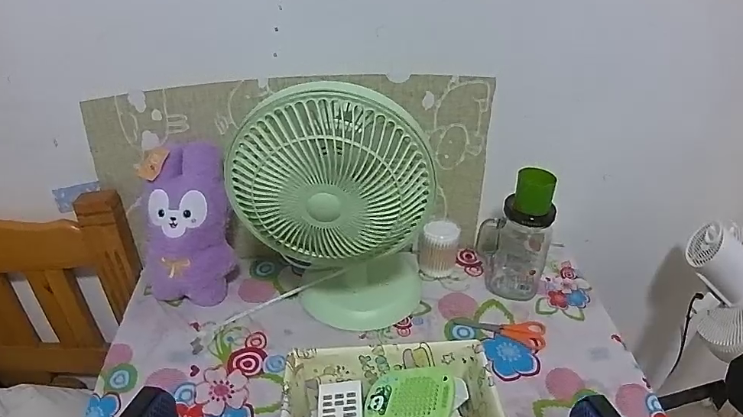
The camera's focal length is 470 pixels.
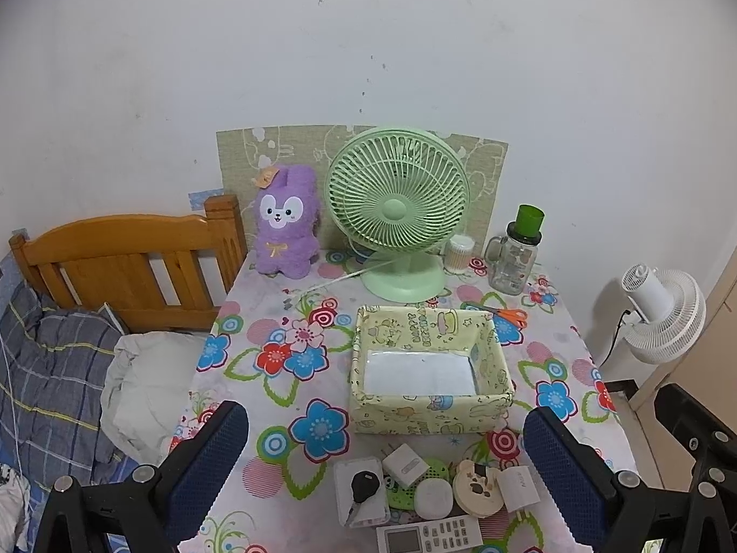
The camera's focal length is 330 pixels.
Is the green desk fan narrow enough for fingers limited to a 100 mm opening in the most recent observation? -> No
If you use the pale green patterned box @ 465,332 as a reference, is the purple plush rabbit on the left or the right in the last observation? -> left
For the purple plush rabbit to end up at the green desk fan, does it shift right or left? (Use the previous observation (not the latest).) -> right
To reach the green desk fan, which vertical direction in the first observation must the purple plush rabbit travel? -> up
